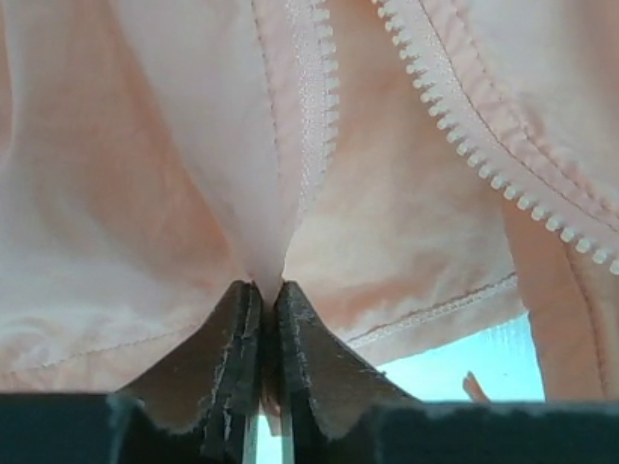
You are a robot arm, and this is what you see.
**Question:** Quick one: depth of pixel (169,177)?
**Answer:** 0.169 m.

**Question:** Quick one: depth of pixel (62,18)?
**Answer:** 0.139 m.

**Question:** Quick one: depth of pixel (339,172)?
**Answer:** 0.189 m.

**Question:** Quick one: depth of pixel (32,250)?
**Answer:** 0.173 m.

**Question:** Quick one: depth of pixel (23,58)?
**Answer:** 0.145 m.

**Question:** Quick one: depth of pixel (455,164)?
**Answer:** 0.196 m.

